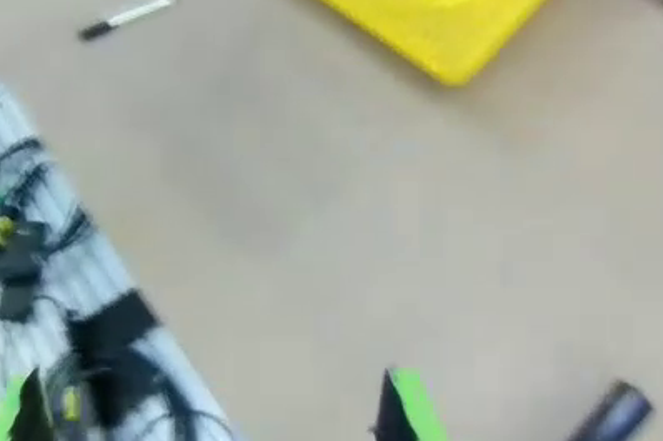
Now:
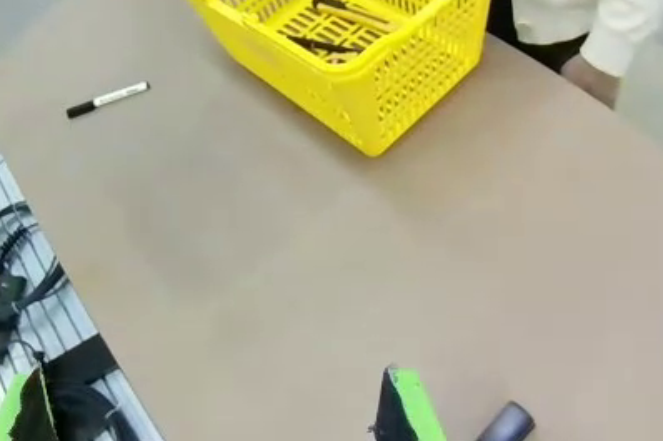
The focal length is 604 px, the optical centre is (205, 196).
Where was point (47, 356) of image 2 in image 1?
[79, 314]
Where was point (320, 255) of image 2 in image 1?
[397, 201]
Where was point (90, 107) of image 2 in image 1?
[106, 27]
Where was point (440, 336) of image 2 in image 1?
[538, 298]
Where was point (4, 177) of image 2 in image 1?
[9, 109]
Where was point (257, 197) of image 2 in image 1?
[317, 131]
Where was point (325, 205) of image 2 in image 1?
[399, 141]
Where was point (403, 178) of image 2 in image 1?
[487, 110]
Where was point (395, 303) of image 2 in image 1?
[487, 259]
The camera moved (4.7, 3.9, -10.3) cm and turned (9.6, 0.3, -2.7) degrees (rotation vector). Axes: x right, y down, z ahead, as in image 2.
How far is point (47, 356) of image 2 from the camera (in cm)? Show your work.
Match in image 1: (79, 314)
Lens distortion: too large to triangulate
Estimated depth ≈ 86.0 cm
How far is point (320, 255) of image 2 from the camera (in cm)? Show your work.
Match in image 1: (397, 201)
Lens distortion: too large to triangulate
Estimated depth ≈ 62.0 cm
